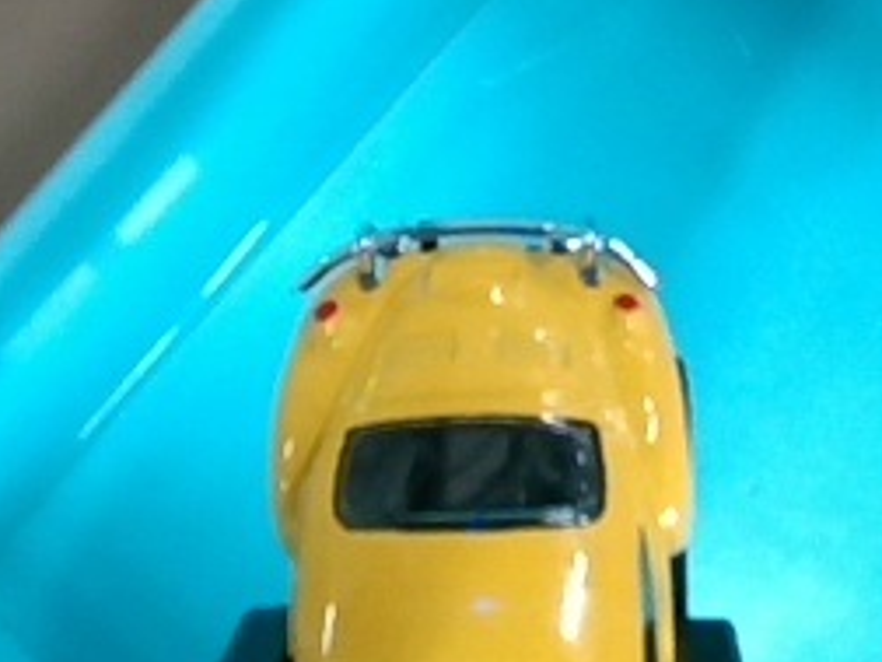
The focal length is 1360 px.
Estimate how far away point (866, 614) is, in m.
0.26
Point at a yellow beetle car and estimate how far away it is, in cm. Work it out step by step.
Position in the image: (481, 422)
Opposite edges: (292, 628), (677, 628)
Span in pixels = 677 - 292 = 385 px
Real span ≈ 4.0 cm
Depth = focal length · real span / span in pixels = 1360 · 4.0 / 385 = 14.1 cm
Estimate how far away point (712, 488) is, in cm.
26.3
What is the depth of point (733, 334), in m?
0.26
